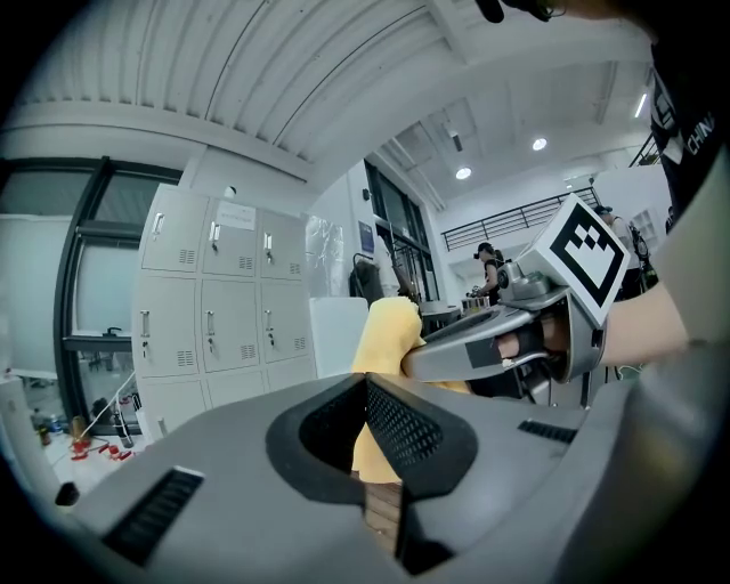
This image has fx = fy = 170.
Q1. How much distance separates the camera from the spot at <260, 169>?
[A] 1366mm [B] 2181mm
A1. [A]

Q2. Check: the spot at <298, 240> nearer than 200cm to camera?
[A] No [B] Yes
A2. [B]

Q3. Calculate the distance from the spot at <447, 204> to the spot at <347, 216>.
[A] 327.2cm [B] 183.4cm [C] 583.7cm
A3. [C]

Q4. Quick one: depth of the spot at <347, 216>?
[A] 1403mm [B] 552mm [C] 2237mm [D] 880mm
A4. [C]

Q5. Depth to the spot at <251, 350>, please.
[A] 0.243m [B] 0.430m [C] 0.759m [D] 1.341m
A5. [C]

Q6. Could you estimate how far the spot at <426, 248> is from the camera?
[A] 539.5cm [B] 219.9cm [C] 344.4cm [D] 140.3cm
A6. [A]

